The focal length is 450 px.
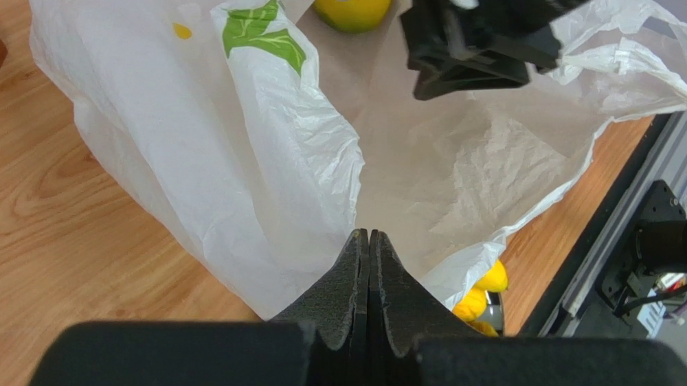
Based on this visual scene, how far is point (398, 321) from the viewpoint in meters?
0.08

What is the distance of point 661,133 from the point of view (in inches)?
23.80

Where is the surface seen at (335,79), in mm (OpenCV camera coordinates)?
(-7, -104, 407)

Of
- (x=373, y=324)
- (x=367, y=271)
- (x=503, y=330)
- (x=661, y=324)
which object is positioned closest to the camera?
(x=373, y=324)

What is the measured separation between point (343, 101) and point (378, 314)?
339 millimetres

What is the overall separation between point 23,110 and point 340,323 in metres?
0.33

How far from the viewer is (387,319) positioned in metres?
0.08

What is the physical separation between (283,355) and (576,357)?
0.072ft

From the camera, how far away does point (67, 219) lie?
312 mm

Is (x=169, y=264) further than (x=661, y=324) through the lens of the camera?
No

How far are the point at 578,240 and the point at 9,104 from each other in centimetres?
54.5

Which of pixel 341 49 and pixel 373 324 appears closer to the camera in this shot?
pixel 373 324

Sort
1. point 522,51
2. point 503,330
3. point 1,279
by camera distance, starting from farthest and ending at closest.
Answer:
point 503,330 → point 1,279 → point 522,51

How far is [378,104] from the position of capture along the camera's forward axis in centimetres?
40.1

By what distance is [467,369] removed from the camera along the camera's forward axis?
32mm

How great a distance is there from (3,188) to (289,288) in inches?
9.07

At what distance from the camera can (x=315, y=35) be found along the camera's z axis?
1.331 ft

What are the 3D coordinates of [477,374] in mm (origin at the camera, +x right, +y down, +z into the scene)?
(10, 13, 32)

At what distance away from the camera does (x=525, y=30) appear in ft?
0.66

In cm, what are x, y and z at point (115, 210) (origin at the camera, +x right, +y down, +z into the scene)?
(-16.0, 1.2, 32.4)

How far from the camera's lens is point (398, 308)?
8.7 centimetres

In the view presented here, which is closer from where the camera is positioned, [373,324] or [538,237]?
[373,324]

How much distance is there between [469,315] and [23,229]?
0.33m
